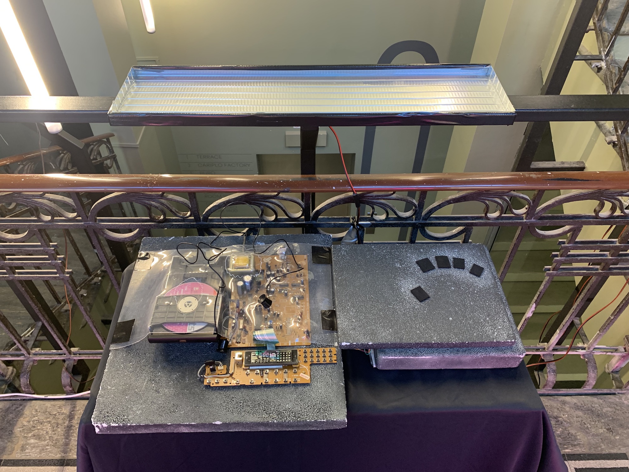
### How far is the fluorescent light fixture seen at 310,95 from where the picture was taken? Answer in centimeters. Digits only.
91.6

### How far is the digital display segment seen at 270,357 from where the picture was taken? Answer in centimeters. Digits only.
88.8

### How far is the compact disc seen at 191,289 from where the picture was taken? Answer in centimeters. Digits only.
96.2

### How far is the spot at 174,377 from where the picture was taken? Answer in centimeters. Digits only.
88.2

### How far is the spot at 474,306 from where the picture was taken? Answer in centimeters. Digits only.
94.9

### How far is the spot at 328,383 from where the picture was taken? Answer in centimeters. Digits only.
87.1

